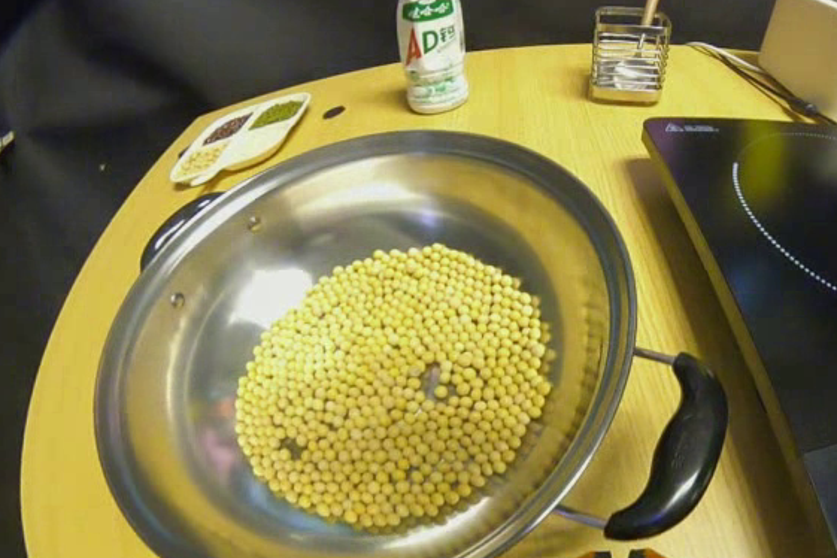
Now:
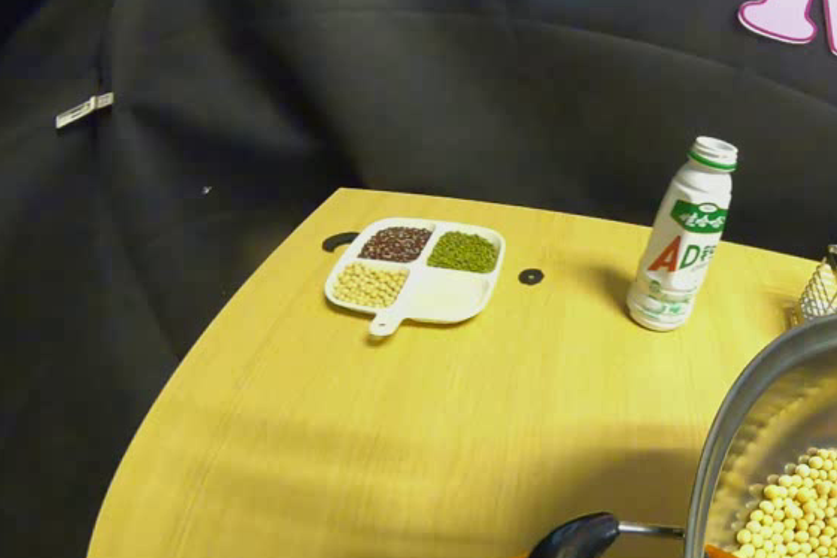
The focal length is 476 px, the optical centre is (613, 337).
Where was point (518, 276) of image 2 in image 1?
[322, 115]
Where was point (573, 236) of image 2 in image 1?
[382, 77]
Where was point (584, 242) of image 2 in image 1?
[390, 78]
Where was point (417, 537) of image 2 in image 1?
hidden
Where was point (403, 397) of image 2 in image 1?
hidden
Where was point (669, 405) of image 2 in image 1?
hidden
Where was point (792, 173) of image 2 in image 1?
out of view
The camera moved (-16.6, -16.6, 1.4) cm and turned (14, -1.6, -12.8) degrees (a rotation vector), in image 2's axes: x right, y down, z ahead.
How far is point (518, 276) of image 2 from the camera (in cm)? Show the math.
Match in image 1: (322, 115)
Lens distortion: too large to triangulate
Estimated depth ≈ 47.9 cm
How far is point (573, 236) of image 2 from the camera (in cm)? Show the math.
Match in image 1: (382, 77)
Lens distortion: too large to triangulate
Estimated depth ≈ 56.7 cm
